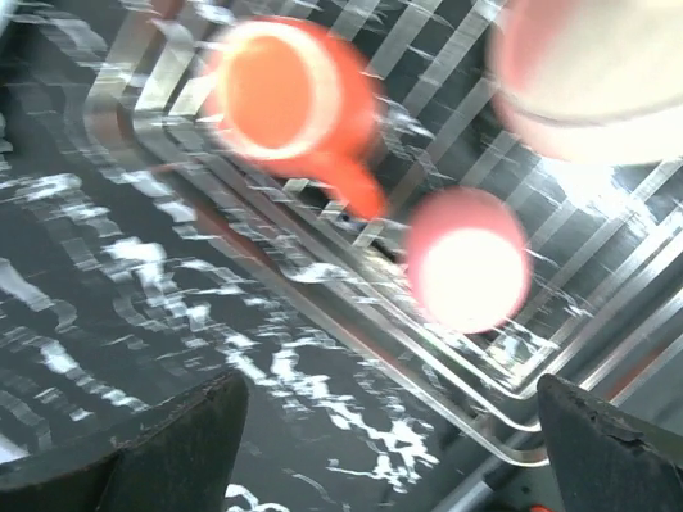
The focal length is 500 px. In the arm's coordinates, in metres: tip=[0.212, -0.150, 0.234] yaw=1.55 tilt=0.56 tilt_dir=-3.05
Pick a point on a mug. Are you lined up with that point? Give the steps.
Mug: at (293, 103)
Going straight down, the gripper lands at: (409, 290)
Gap right in the image ≈ -0.053 m
Gap up in the image ≈ 0.085 m
Image right, in the arm's axes = (cos(yaw), sin(yaw)) = (cos(1.55), sin(1.55)) = (0.021, 1.000)
Image up, in the arm's axes = (-sin(yaw), cos(yaw)) = (-1.000, 0.021)
Move = gap right * image right + gap up * image up = -0.053 * (0.021, 1.000) + 0.085 * (-1.000, 0.021) = (-0.086, -0.051) m
Target = tip + move = (0.212, -0.150) + (-0.086, -0.051) = (0.126, -0.201) m
Distance to move = sqrt((-0.086)^2 + (-0.051)^2) = 0.100 m
Lined up (within 0.02 m)? 0.100 >= 0.02, so no
